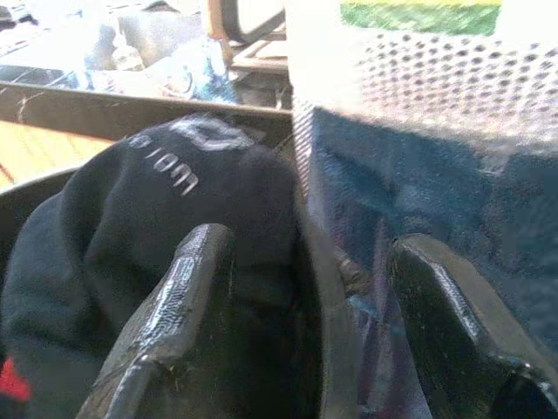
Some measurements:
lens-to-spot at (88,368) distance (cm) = 12
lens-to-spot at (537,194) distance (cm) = 23
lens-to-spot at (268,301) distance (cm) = 16
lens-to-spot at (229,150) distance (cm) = 16
